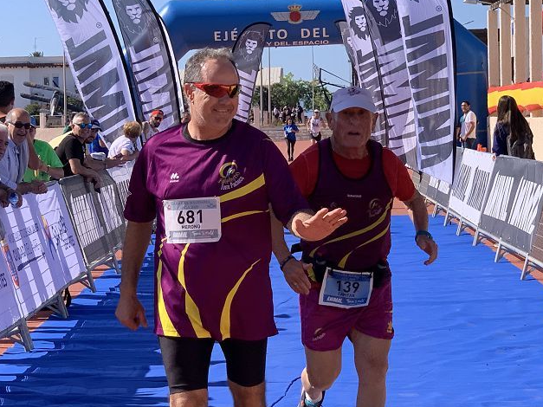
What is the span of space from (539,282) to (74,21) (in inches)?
340

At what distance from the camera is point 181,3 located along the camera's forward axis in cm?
3085

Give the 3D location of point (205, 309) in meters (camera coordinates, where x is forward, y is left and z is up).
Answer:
(4.24, 0.27, -0.43)

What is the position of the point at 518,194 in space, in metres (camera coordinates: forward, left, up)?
(13.27, -3.14, 0.11)

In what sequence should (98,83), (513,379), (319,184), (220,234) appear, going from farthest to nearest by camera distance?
1. (98,83)
2. (513,379)
3. (319,184)
4. (220,234)

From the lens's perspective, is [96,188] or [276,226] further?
[96,188]

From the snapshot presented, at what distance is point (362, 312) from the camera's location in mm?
5181

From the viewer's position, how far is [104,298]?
12.0 metres

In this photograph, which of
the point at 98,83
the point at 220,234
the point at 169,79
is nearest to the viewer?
the point at 220,234

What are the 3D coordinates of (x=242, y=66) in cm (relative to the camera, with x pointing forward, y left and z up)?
(2513, 71, 331)

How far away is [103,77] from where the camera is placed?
55.1 feet

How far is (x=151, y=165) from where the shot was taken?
448cm

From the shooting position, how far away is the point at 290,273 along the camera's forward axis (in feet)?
14.4

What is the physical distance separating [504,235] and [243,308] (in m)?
10.0

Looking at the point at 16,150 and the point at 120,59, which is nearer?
the point at 16,150

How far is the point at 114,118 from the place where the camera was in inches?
667

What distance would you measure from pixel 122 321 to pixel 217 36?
87.5 ft

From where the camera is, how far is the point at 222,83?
14.1 ft

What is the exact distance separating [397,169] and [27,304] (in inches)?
195

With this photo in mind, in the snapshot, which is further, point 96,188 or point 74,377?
point 96,188

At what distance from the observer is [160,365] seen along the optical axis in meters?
8.15

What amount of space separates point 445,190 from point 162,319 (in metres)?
15.8

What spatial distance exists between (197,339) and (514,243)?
951 centimetres
